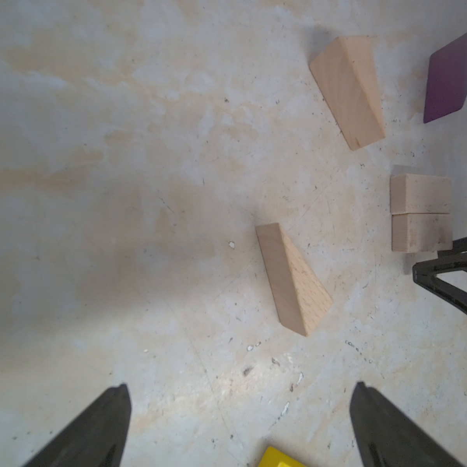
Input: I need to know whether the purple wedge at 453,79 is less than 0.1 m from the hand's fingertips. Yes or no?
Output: No
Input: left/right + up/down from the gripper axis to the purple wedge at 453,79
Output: Right by 0.177 m and up by 0.104 m
